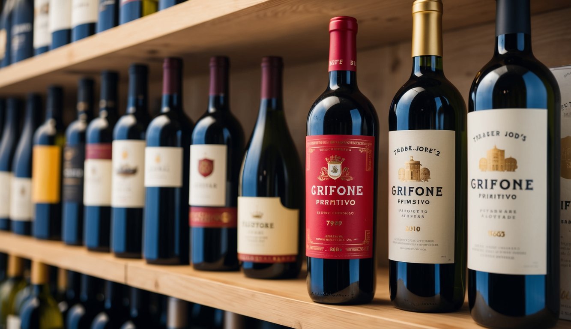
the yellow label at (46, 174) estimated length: 3.8 inches
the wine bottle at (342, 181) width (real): 2.9 inches
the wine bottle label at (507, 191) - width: 2.8 inches
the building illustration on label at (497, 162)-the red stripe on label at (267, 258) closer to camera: The building illustration on label
